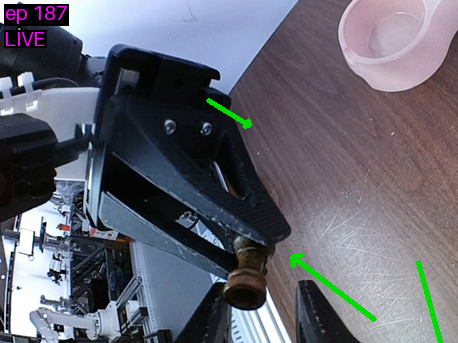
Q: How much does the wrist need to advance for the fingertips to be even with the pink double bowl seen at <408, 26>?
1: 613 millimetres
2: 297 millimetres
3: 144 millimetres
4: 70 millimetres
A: 2: 297 millimetres
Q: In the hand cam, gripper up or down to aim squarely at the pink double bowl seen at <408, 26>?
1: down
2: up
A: 2: up
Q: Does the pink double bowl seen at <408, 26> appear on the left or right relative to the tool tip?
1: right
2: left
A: 1: right
